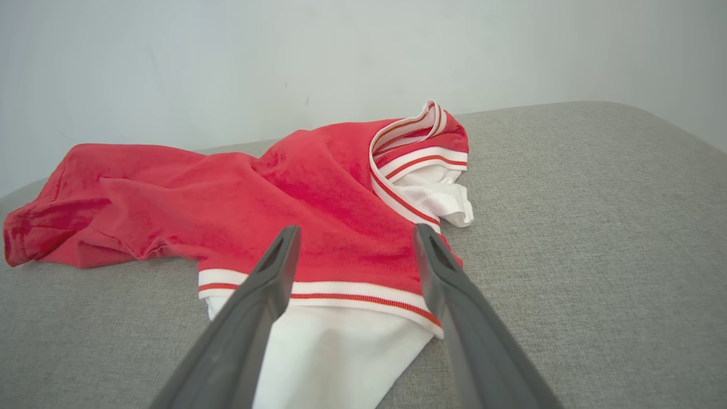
how far between the spot at (381, 244) and the spot at (130, 59)
(in centimetres) 64.9
At what distance from the camera does the spot at (174, 343) appear, in centimetres? 17.5
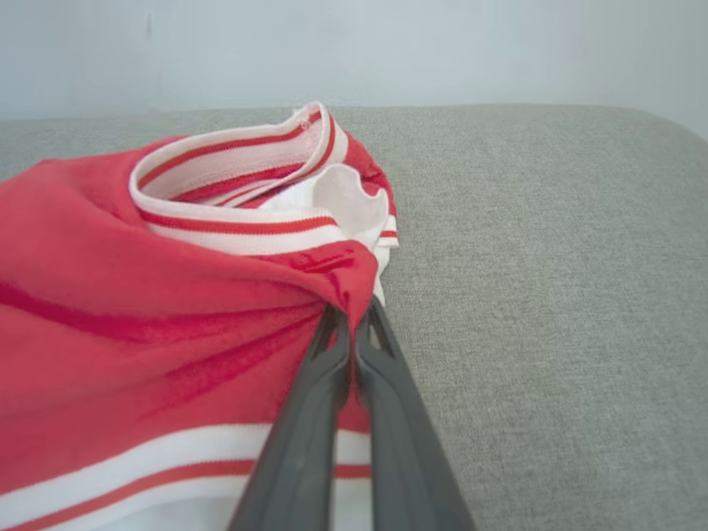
how far between the spot at (38, 135) and the striped collar @ (239, 184)
(in centimetres) 21.4
At what distance from the camera does the striped collar @ (239, 184) appear, in centimetres? 15.7
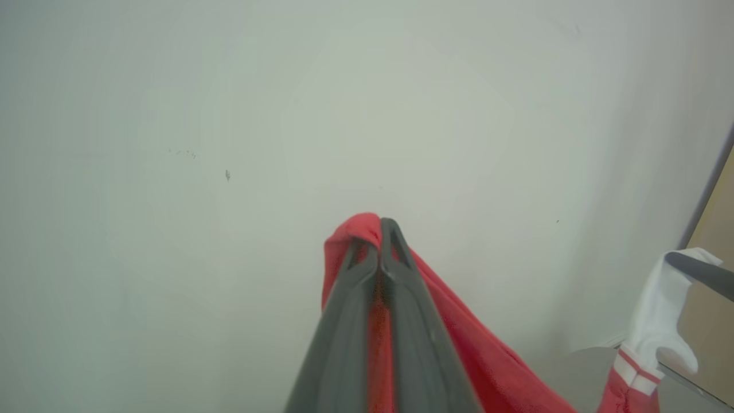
how far between the spot at (247, 317) and the pale wall @ (229, 114)
(in centimetres) 21.2
At what distance from the camera does the pale wall @ (229, 114) appear, in centimetres? 24.4
